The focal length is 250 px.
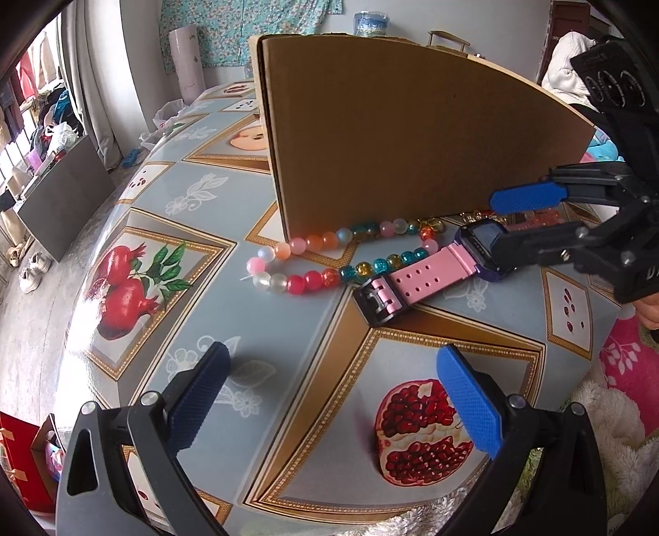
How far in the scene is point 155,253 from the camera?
0.146 meters

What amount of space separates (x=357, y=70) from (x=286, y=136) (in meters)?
0.041

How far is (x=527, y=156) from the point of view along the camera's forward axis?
0.125m

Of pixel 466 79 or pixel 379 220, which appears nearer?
pixel 466 79

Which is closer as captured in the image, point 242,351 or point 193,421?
point 193,421

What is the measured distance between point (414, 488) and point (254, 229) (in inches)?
6.79

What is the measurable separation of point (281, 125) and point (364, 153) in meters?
0.043

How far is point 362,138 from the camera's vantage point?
10.4cm

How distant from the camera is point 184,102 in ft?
4.151

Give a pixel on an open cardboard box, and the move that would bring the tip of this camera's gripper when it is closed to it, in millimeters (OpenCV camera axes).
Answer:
[412, 136], offset (42, -105, -23)

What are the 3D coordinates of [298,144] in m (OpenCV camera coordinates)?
(-0.013, -0.057, 0.098)

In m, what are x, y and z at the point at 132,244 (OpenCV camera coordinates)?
(-0.151, -0.025, 0.151)

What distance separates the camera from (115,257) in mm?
144

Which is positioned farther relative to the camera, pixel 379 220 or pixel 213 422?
pixel 379 220

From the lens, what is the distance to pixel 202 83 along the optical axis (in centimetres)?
124.4

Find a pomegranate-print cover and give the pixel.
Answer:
(124,280)

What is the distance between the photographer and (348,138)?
4.02 inches

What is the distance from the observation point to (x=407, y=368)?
111 mm

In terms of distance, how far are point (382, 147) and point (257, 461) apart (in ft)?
0.514

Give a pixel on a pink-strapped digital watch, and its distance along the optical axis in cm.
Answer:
(428,272), 13.0 cm
